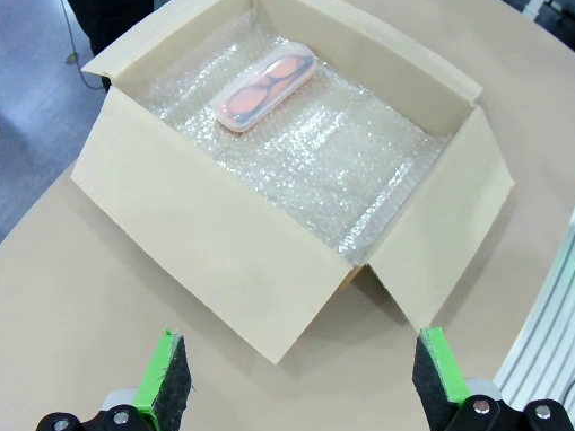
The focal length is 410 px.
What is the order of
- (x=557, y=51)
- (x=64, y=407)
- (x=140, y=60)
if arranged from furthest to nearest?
1. (x=557, y=51)
2. (x=140, y=60)
3. (x=64, y=407)

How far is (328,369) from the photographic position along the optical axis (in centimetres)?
42.2

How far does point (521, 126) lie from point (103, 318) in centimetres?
64.3

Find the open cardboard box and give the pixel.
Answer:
(374, 47)

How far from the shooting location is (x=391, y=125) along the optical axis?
1.743ft

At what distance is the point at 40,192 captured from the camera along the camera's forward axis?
1.432 meters

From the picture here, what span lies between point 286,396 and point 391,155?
0.320 meters

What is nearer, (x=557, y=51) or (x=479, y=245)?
(x=479, y=245)

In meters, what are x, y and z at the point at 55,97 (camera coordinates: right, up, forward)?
(-1.056, 0.548, 1.616)

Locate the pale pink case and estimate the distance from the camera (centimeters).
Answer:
(266, 87), 52.3 centimeters

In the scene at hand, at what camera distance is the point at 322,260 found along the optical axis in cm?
36.8

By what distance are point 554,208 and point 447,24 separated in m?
0.365

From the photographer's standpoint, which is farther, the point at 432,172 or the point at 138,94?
the point at 138,94

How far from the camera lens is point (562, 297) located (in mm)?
603

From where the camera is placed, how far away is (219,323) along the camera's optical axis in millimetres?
437

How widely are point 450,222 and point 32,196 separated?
1567 millimetres

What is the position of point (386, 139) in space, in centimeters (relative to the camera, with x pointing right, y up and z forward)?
(13.1, 10.1, 52.3)

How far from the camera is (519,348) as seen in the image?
0.570 metres

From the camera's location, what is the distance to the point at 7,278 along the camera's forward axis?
440 millimetres
